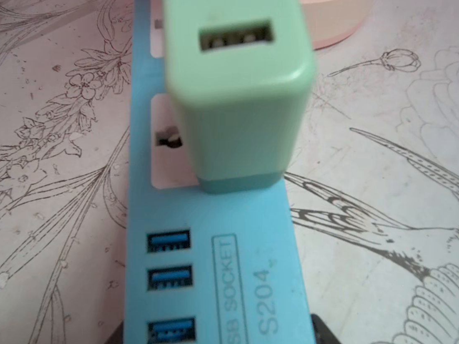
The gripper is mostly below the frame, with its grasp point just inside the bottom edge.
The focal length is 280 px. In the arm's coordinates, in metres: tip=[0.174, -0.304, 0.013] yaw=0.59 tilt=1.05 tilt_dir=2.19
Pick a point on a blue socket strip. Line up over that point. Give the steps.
Blue socket strip: at (213, 272)
Going straight down, the gripper lands at: (225, 328)
Error right in the image ≈ -0.001 m
Error up in the image ≈ 0.008 m
Image right, in the arm's axes = (cos(yaw), sin(yaw)) = (cos(0.59), sin(0.59)) = (0.831, 0.556)
Image up, in the arm's axes = (-sin(yaw), cos(yaw)) = (-0.556, 0.831)
Move = error right * image right + error up * image up = -0.001 * (0.831, 0.556) + 0.008 * (-0.556, 0.831) = (-0.005, 0.006) m
New position = tip + move = (0.174, -0.304) + (-0.005, 0.006) = (0.169, -0.298) m
Length of the move = sqrt((-0.005)^2 + 0.006^2) = 0.008 m
Lined up already (within 0.02 m)? 0.008 < 0.02, so yes
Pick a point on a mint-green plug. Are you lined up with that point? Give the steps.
Mint-green plug: at (235, 68)
Going straight down, the gripper lands at: (225, 328)
Error right in the image ≈ 0.005 m
Error up in the image ≈ 0.028 m
Image right, in the arm's axes = (cos(yaw), sin(yaw)) = (cos(0.59), sin(0.59)) = (0.831, 0.556)
Image up, in the arm's axes = (-sin(yaw), cos(yaw)) = (-0.556, 0.831)
Move = error right * image right + error up * image up = 0.005 * (0.831, 0.556) + 0.028 * (-0.556, 0.831) = (-0.011, 0.026) m
New position = tip + move = (0.174, -0.304) + (-0.011, 0.026) = (0.163, -0.278) m
Length of the move = sqrt((-0.011)^2 + 0.026^2) = 0.028 m
Lined up (within 0.02 m)? 0.028 >= 0.02, so no
